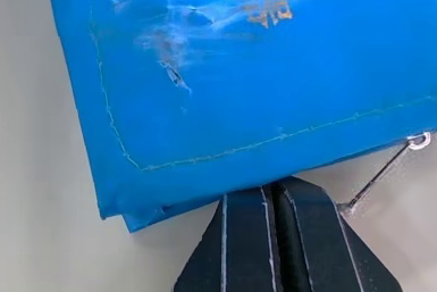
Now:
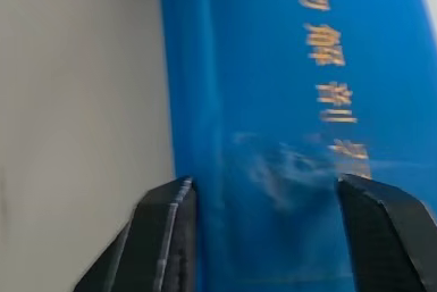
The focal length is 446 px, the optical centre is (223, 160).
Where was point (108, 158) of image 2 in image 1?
out of view
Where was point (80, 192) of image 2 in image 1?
out of view
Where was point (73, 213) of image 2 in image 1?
out of view
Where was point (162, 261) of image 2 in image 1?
on the gripper
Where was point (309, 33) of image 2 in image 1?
out of view
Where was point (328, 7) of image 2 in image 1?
out of view
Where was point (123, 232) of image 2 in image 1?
on the gripper
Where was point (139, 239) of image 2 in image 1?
on the gripper
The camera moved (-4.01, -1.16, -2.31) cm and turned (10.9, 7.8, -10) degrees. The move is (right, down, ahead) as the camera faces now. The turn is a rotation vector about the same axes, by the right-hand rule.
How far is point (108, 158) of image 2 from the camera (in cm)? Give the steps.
Match in image 1: out of view, so can't triangulate
Depth ≈ 11.5 cm
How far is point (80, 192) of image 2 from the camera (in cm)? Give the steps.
Match in image 1: out of view, so can't triangulate
Depth ≈ 11.1 cm
